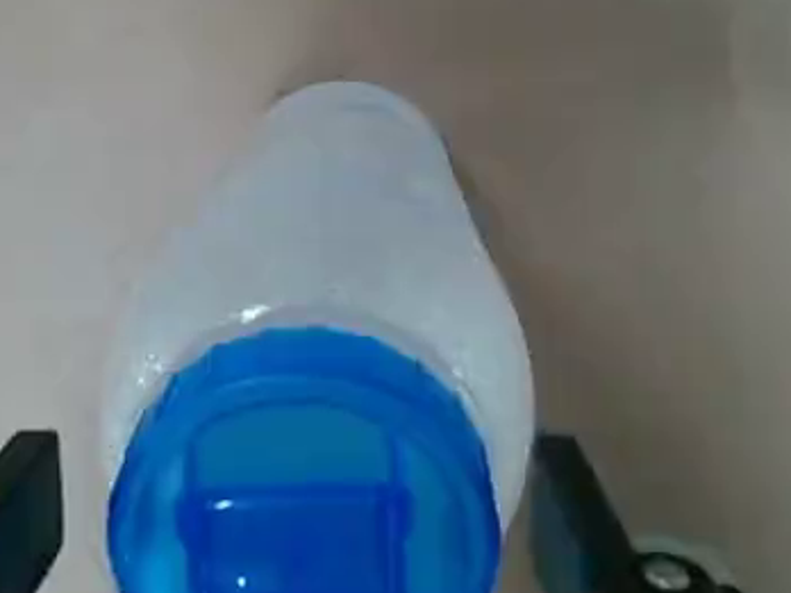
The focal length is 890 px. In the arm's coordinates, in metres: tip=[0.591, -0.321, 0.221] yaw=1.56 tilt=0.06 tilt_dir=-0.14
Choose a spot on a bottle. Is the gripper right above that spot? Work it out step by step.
Bottle: at (326, 257)
Where the gripper would land: (300, 452)
Offset right in the image ~ 0.005 m
Offset up in the image ~ 0.032 m
Image right, in the arm's axes = (cos(yaw), sin(yaw)) = (cos(1.56), sin(1.56)) = (0.011, 1.000)
Image up, in the arm's axes = (-sin(yaw), cos(yaw)) = (-1.000, 0.011)
Move = offset right * image right + offset up * image up = 0.005 * (0.011, 1.000) + 0.032 * (-1.000, 0.011) = (-0.032, 0.005) m
New position = tip + move = (0.591, -0.321) + (-0.032, 0.005) = (0.559, -0.316) m
Length of the move = sqrt((-0.032)**2 + 0.005**2) = 0.032 m
Lined up (within 0.02 m)? 0.032 >= 0.02, so no
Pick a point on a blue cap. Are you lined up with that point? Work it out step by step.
Blue cap: at (298, 505)
Where the gripper would land: (300, 452)
Offset right in the image ~ 0.003 m
Offset up in the image ~ 0.009 m (as if seen from straight overhead; perspective puts the point's pixel below the landing spot)
Image right, in the arm's axes = (cos(yaw), sin(yaw)) = (cos(1.56), sin(1.56)) = (0.011, 1.000)
Image up, in the arm's axes = (-sin(yaw), cos(yaw)) = (-1.000, 0.011)
Move = offset right * image right + offset up * image up = 0.003 * (0.011, 1.000) + 0.009 * (-1.000, 0.011) = (-0.009, 0.003) m
New position = tip + move = (0.591, -0.321) + (-0.009, 0.003) = (0.582, -0.318) m
Length of the move = sqrt((-0.009)**2 + 0.003**2) = 0.009 m
Lined up (within 0.02 m)? 0.009 < 0.02, so yes
